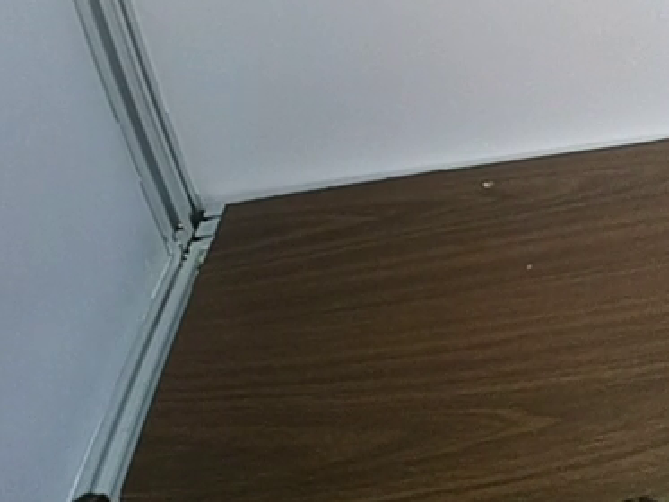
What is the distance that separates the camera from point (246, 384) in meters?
0.305

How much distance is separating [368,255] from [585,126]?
21.1 centimetres

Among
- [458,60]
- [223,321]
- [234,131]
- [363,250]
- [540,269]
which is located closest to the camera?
[540,269]

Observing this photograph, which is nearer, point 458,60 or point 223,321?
point 223,321

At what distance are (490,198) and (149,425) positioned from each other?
25.9cm

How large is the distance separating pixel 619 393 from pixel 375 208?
22.1cm

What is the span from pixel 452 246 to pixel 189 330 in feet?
0.548

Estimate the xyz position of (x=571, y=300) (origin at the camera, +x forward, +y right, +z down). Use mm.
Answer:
(300, 124, 27)

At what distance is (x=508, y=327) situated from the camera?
11.66 inches

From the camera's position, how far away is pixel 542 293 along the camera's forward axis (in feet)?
1.021

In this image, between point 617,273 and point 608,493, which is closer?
point 608,493

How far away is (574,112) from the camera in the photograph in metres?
0.433

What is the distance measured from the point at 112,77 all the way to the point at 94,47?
28 mm

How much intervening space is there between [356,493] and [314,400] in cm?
6.0

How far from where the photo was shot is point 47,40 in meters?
0.351

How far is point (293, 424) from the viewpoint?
10.87 inches

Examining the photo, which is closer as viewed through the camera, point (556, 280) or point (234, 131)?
point (556, 280)

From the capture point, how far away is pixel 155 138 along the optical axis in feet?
1.510

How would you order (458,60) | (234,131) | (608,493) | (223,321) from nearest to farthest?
(608,493) → (223,321) → (458,60) → (234,131)

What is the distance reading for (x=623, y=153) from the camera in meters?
0.407

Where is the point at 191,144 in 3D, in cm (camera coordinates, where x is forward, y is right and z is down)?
(47.7, -11.7, -8.6)

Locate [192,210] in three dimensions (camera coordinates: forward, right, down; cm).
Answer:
(50.5, -12.1, -3.4)

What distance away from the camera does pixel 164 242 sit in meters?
0.490
